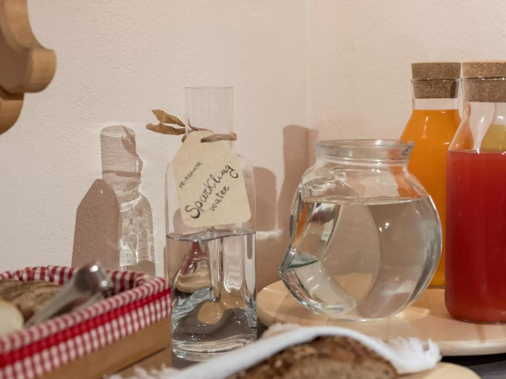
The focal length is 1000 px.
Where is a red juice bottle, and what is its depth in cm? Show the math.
Pixel: (488, 201)
Edges: (486, 322), (490, 63)
Apparent span = sqrt((490 - 486)^2 + (322 - 63)^2) = 259 px
Real span ≈ 28.9 cm
Depth = focal length * real span / apparent span = 1000 * 28.9 / 259 = 111.6 cm
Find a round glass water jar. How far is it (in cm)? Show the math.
Pixel: (360, 232)
Edges: (351, 319), (371, 139)
Apparent span = sqrt((371 - 351)^2 + (319 - 139)^2) = 181 px
Real span ≈ 20.2 cm
Depth = focal length * real span / apparent span = 1000 * 20.2 / 181 = 111.6 cm
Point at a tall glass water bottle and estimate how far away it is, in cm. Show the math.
Pixel: (211, 232)
Edges: (207, 87), (213, 354)
Apparent span = sqrt((213 - 207)^2 + (354 - 87)^2) = 267 px
Real span ≈ 29.4 cm
Depth = focal length * real span / apparent span = 1000 * 29.4 / 267 = 110.1 cm
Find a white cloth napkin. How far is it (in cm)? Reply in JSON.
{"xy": [242, 358], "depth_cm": 89.2}
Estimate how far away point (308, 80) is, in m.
1.547
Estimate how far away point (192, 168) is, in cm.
104.6
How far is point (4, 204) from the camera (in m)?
1.054
